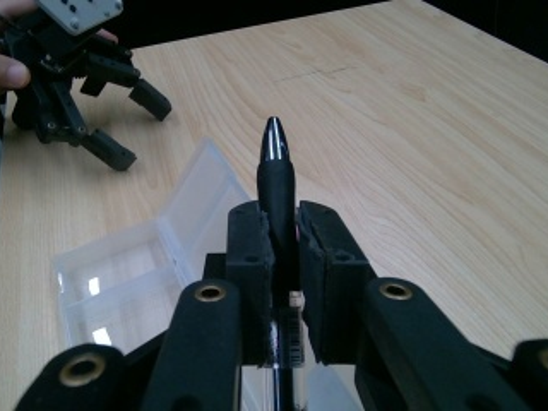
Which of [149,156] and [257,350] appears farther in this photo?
[149,156]

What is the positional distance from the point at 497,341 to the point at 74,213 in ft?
0.992

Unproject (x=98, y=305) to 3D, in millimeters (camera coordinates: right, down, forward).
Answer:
(-113, 64, 231)

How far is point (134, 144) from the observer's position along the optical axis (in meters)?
0.344

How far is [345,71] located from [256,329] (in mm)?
418

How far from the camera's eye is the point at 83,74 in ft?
1.029

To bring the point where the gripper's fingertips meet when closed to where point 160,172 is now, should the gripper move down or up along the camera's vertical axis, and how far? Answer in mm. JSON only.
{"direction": "up", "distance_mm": 36}

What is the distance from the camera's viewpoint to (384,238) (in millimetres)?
275

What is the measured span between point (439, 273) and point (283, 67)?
298 mm

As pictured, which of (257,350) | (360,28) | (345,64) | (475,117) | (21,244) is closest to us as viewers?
(257,350)

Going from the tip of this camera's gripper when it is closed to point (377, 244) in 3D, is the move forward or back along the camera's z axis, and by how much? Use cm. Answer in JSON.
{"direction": "forward", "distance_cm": 15.9}

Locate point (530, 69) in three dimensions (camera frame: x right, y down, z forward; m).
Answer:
(0.294, -0.157, 0.448)

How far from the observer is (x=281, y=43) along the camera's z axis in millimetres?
488

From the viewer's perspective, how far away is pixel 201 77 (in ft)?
1.398

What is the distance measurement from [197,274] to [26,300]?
11.3 cm

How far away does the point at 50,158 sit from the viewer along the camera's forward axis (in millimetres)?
327

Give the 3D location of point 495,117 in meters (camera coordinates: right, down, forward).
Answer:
(0.217, -0.087, 0.380)

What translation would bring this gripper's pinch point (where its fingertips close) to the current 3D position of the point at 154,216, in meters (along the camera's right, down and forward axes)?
(-0.093, 0.002, 0.171)

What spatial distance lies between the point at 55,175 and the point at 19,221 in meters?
0.053

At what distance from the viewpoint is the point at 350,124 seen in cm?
36.9

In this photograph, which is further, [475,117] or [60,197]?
[475,117]

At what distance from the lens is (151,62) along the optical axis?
45.0 centimetres

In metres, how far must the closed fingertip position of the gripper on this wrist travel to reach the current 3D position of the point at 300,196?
0.190

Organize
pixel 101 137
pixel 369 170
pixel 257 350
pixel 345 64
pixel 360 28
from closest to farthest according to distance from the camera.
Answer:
pixel 257 350 < pixel 101 137 < pixel 369 170 < pixel 345 64 < pixel 360 28

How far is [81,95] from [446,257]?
0.394 metres

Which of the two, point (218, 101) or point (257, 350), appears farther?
point (218, 101)

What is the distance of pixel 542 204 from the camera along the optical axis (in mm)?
302
